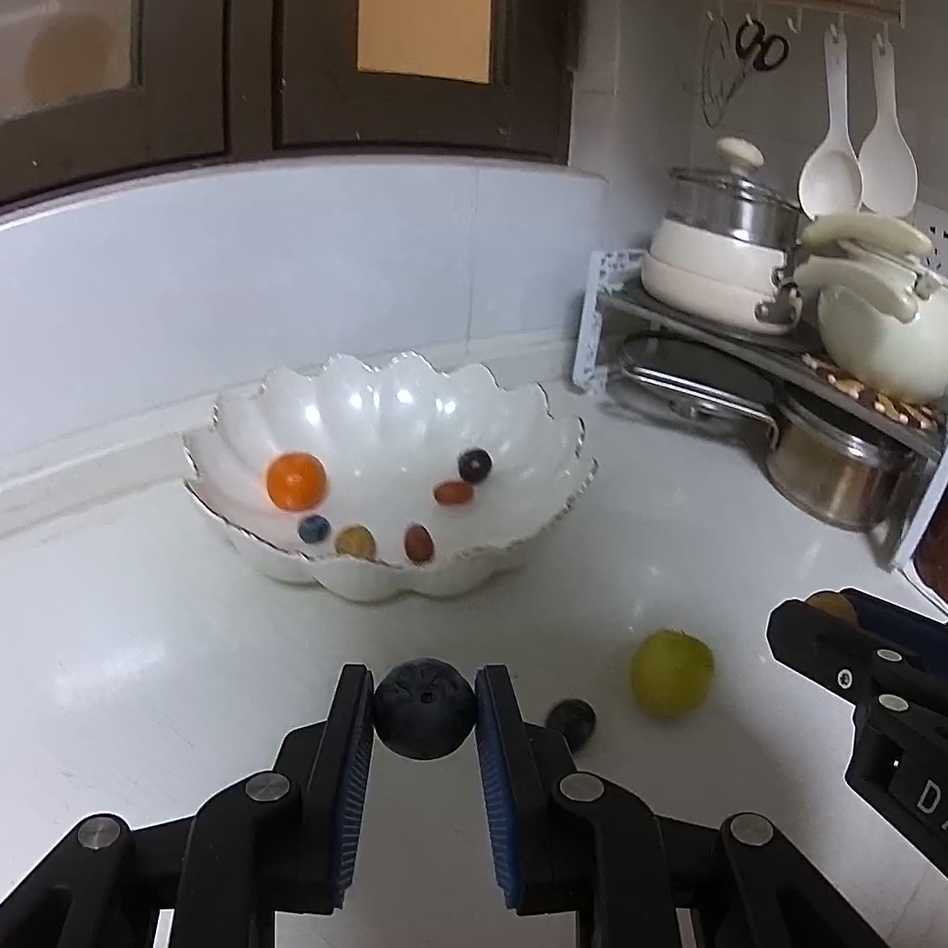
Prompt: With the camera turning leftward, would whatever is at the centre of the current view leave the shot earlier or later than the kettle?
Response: later

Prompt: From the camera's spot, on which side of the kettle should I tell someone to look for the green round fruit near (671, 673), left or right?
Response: left

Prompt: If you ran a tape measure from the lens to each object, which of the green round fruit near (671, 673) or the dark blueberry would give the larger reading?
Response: the green round fruit

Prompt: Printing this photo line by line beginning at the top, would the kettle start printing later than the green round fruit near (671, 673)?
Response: no

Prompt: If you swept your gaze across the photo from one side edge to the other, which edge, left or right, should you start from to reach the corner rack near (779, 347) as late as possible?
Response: left

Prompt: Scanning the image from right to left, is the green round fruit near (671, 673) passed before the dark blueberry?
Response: yes

